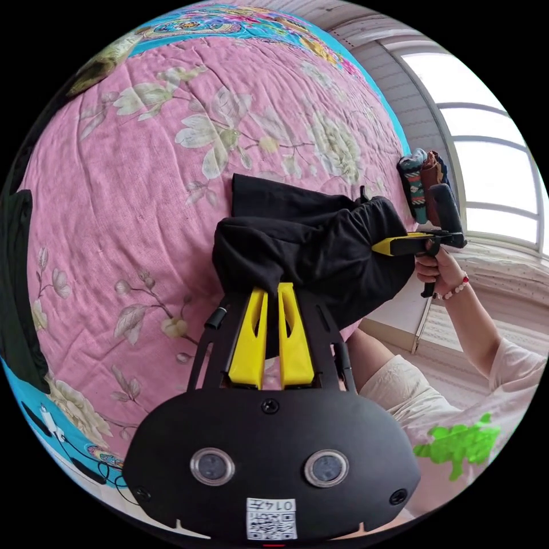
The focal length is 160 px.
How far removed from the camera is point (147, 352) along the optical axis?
14.8 cm

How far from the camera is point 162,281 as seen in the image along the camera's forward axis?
157 millimetres

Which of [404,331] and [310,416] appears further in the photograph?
[404,331]

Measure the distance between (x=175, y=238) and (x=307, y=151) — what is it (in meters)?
0.280

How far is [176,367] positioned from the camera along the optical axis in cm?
17.0

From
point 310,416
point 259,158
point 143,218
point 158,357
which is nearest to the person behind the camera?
point 310,416

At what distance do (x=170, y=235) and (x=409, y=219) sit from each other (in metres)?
0.900

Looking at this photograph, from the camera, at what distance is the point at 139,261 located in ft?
0.455

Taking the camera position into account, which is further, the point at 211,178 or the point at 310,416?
the point at 211,178

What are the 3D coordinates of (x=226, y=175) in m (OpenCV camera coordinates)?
(-0.066, -0.138, 0.182)

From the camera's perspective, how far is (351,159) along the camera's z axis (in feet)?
1.012

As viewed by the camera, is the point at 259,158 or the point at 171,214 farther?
the point at 259,158

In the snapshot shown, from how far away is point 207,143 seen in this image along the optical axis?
0.508ft

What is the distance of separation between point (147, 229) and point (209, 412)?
184 millimetres

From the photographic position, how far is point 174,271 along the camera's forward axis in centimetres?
16.4

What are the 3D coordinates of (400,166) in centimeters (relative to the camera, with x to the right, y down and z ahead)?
(57.0, -51.9, 48.6)

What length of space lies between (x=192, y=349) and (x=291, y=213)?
0.230 m

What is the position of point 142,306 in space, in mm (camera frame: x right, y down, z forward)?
(-155, 31, 146)

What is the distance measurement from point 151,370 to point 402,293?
1.859 m

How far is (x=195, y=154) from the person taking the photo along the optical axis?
151mm

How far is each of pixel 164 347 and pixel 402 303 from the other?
175.0 centimetres

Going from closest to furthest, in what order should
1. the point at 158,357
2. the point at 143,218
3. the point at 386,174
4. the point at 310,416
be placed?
the point at 310,416 → the point at 143,218 → the point at 158,357 → the point at 386,174

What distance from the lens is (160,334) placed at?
159 mm
